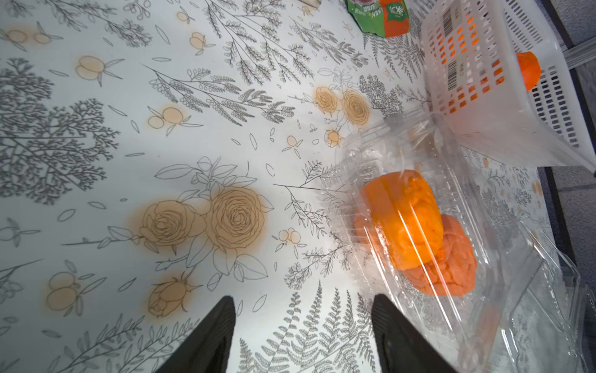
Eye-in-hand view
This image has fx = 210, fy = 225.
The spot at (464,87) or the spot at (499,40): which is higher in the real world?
It's the spot at (499,40).

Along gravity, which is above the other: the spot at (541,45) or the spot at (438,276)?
It's the spot at (541,45).

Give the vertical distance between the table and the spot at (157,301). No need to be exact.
Its height is 0.00 m.

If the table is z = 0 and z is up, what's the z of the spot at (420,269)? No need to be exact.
Its height is 0.04 m.

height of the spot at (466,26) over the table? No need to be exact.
It's 0.07 m up.

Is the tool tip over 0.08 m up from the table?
No

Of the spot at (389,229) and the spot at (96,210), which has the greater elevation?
It's the spot at (389,229).

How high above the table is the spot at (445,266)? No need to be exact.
It's 0.05 m up.

